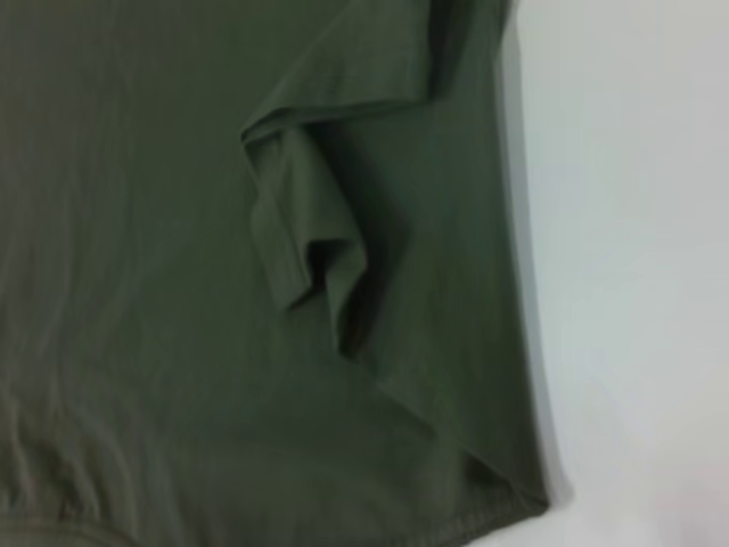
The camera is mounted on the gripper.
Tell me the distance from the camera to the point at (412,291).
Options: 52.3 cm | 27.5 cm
27.5 cm

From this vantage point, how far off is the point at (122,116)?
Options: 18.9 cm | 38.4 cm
38.4 cm

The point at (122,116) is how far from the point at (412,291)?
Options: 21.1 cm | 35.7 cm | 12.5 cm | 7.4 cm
21.1 cm

